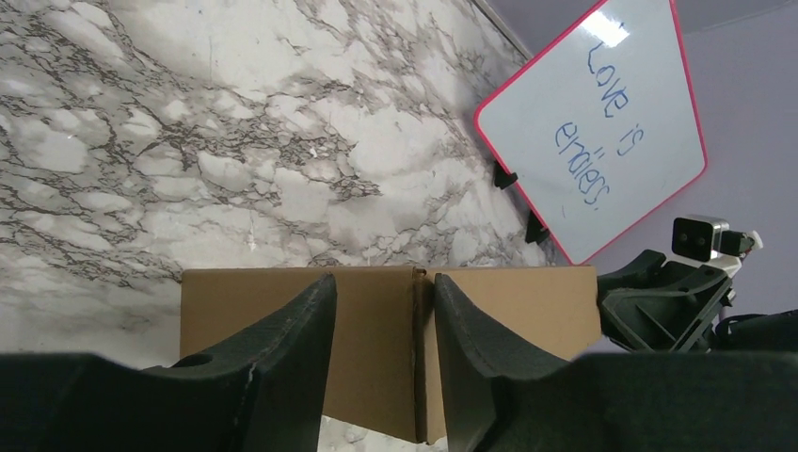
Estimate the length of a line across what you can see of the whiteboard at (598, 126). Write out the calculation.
Actual size ≈ 29.4 cm
Edge pixels: (519, 187), (685, 61)
Size in the image = √((685 − 519)² + (187 − 61)²) = 208 px
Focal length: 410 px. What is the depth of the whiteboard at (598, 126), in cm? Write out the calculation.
Distance = focal length × actual size ÷ size in the image = 410 × 29.4 ÷ 208 = 58.0 cm
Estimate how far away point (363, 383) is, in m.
0.16
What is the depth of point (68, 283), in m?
0.21
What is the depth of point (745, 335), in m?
0.39
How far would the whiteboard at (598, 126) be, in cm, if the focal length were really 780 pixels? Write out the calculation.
Distance = focal length × actual size ÷ size in the image = 780 × 29.4 ÷ 208 = 110.2 cm
